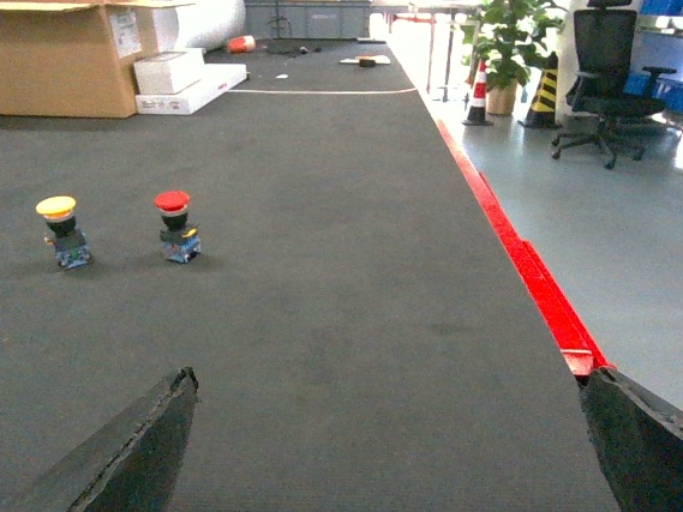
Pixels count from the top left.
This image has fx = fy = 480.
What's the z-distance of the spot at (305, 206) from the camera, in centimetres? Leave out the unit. 73.9
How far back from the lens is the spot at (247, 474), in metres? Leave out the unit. 0.332
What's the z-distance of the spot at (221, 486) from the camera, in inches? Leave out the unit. 12.8
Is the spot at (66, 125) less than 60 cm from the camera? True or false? False
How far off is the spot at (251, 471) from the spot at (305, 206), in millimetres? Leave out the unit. 465
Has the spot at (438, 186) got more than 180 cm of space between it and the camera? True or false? False
